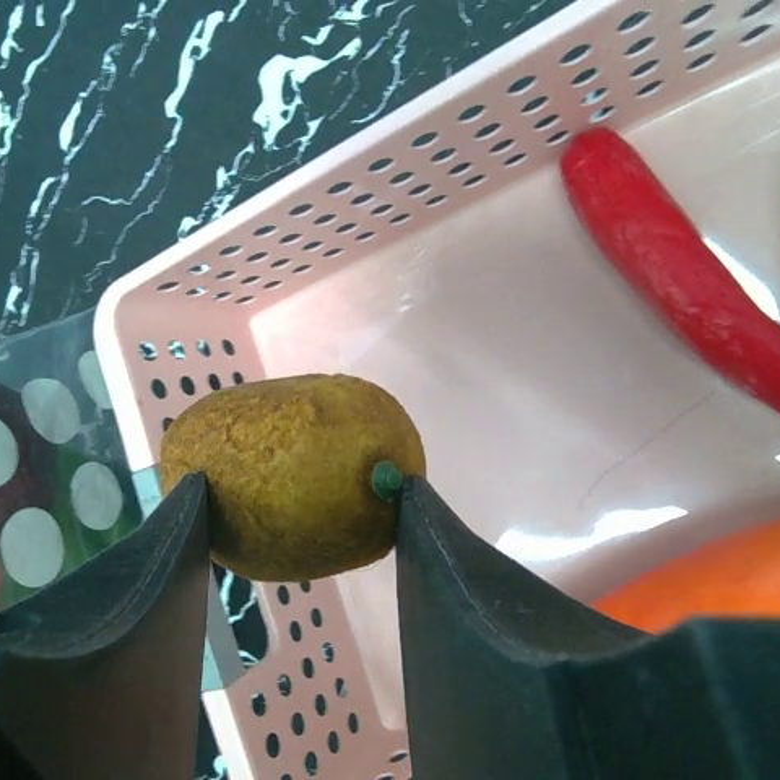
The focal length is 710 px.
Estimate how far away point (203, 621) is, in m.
0.115
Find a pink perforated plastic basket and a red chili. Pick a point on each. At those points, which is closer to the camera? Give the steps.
Pink perforated plastic basket: pixel (408, 272), depth ≈ 27.8 cm
Red chili: pixel (647, 236), depth ≈ 20.7 cm
Comparison: 20.7 < 27.8
Closer to the camera: red chili
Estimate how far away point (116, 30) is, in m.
0.348
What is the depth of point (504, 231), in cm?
25.9
